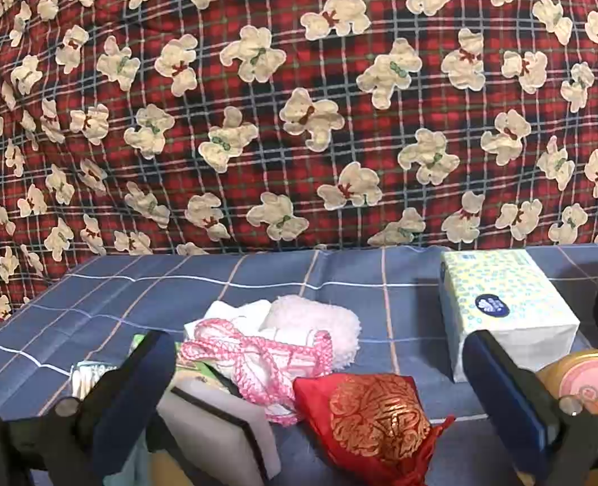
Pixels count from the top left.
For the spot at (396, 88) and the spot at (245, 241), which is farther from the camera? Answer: spot at (245, 241)
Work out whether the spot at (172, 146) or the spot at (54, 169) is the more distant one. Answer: spot at (54, 169)
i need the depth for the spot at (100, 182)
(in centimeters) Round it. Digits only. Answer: 46
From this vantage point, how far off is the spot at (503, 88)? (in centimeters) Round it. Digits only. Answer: 34
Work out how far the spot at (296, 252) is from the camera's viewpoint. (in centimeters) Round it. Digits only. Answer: 45
